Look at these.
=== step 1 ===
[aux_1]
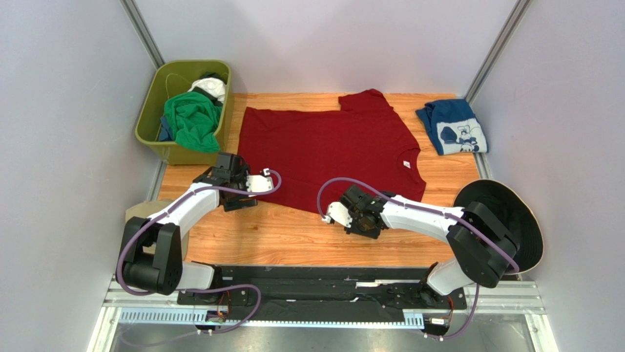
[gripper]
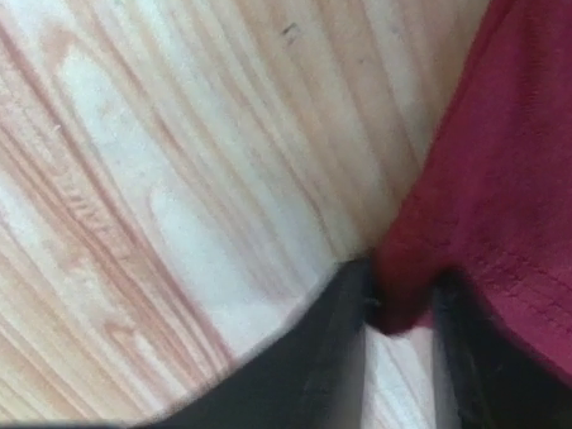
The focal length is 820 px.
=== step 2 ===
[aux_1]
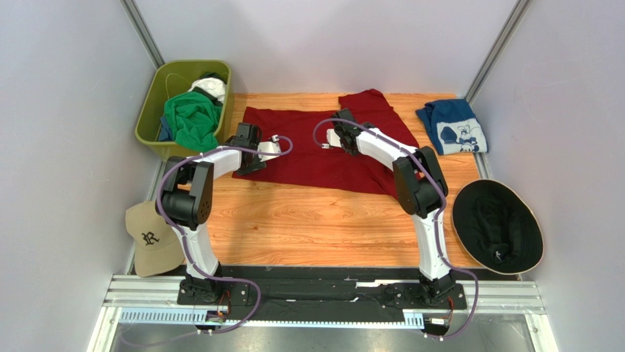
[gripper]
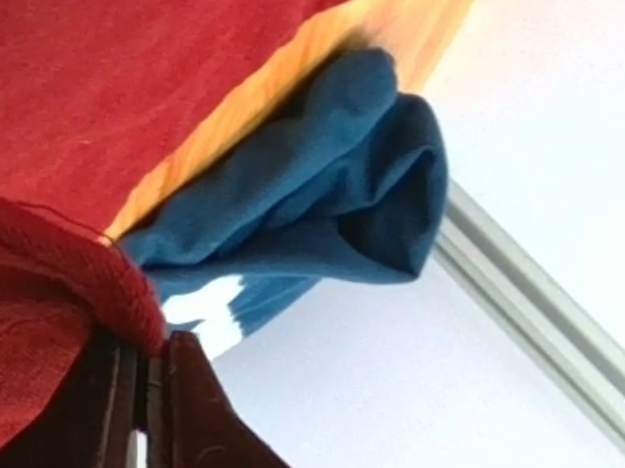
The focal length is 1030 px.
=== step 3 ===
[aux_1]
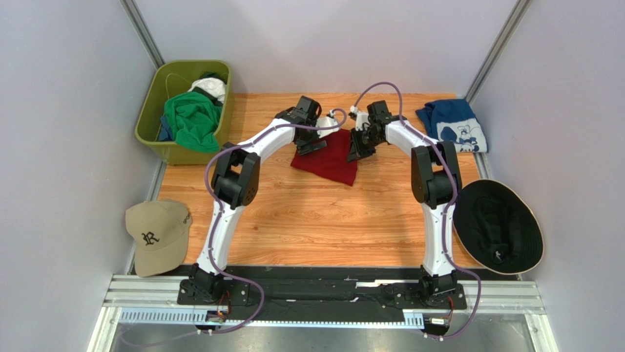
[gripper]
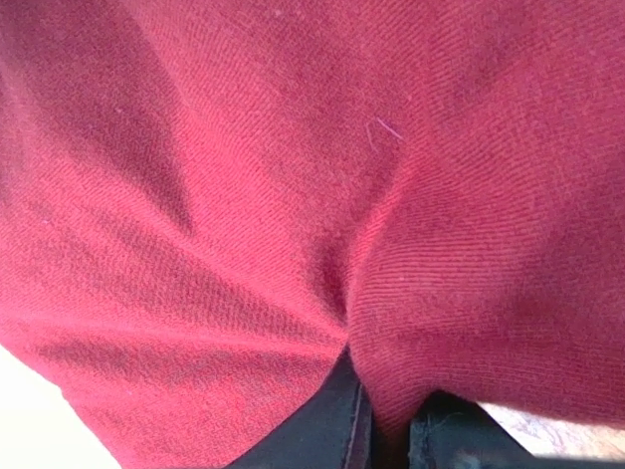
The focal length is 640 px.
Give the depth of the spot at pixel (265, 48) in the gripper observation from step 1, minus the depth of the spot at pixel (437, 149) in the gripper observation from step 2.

-28.8 centimetres

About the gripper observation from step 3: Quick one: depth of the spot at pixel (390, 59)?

11.5 centimetres

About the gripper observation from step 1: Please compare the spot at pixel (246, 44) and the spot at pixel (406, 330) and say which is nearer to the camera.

The spot at pixel (246, 44)

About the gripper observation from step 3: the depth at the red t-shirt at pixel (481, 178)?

10.8 centimetres

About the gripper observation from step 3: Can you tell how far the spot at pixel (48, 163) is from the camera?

15.5 centimetres

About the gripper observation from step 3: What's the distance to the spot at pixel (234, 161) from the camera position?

13.3 centimetres

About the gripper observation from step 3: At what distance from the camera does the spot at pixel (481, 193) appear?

10.8 centimetres

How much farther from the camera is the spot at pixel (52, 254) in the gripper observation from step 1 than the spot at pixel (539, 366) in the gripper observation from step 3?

3.6 centimetres

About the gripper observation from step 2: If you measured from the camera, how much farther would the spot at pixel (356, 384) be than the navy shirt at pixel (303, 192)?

19.8 centimetres

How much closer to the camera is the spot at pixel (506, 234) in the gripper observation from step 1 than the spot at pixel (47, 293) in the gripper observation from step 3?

2.8 centimetres

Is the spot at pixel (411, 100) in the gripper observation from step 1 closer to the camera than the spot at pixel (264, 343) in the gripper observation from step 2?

Yes

